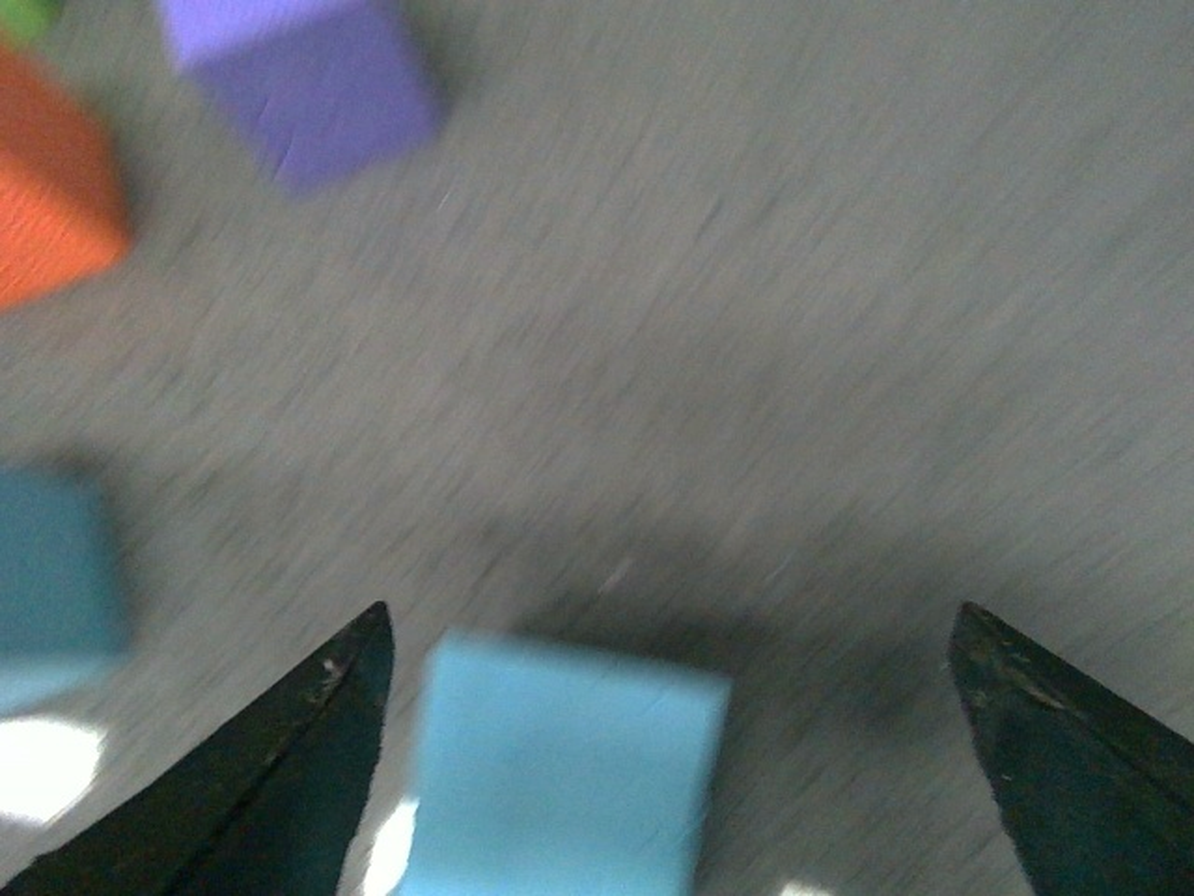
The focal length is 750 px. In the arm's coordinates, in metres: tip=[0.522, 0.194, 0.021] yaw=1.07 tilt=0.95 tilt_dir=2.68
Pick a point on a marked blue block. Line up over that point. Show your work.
Marked blue block: at (566, 760)
Going straight down, the gripper lands at: (651, 677)
Error right in the image ~ -0.016 m
Error up in the image ~ -0.016 m
Image right, in the arm's axes = (cos(yaw), sin(yaw)) = (cos(1.07), sin(1.07)) = (0.480, 0.877)
Image up, in the arm's axes = (-sin(yaw), cos(yaw)) = (-0.877, 0.480)
Move = error right * image right + error up * image up = -0.016 * (0.480, 0.877) + (-0.016) * (-0.877, 0.480) = (0.006, -0.022) m
Goal = tip + move = (0.522, 0.194) + (0.006, -0.022) = (0.528, 0.172) m
Length of the move = sqrt(0.006**2 + (-0.022)**2) = 0.023 m
Lined up before moving (within 0.02 m)? 0.023 >= 0.02, so no
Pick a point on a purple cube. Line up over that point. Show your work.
Purple cube: at (321, 79)
Going straight down, the gripper lands at: (651, 677)
Error right in the image ~ -0.097 m
Error up in the image ~ 0.178 m
Image right, in the arm's axes = (cos(yaw), sin(yaw)) = (cos(1.07), sin(1.07)) = (0.480, 0.877)
Image up, in the arm's axes = (-sin(yaw), cos(yaw)) = (-0.877, 0.480)
Move = error right * image right + error up * image up = -0.097 * (0.480, 0.877) + 0.178 * (-0.877, 0.480) = (-0.203, 0.000) m
Goal = tip + move = (0.522, 0.194) + (-0.203, 0.000) = (0.319, 0.194) m
Length of the move = sqrt((-0.203)**2 + 0.000**2) = 0.203 m
Lined up before moving (within 0.02 m)? 0.203 >= 0.02, so no
